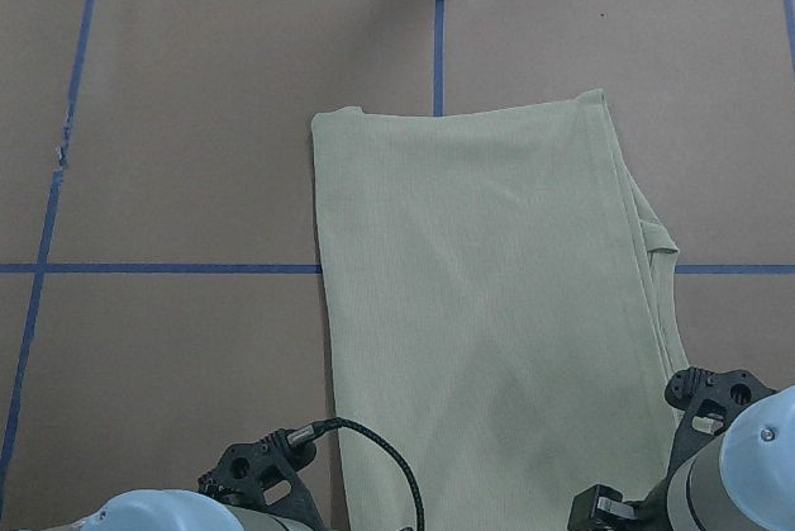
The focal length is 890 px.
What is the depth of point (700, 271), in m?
0.90
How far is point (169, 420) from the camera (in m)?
0.84
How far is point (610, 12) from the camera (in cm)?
102.2
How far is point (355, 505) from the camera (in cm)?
76.6
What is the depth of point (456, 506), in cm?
79.3
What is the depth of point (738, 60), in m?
0.99
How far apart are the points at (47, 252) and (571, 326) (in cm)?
53.4
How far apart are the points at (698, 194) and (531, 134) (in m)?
0.19
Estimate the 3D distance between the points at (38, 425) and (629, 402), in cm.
55.8
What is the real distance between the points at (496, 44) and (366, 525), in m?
0.57
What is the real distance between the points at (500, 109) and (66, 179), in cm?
46.7
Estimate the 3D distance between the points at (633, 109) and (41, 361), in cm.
66.9
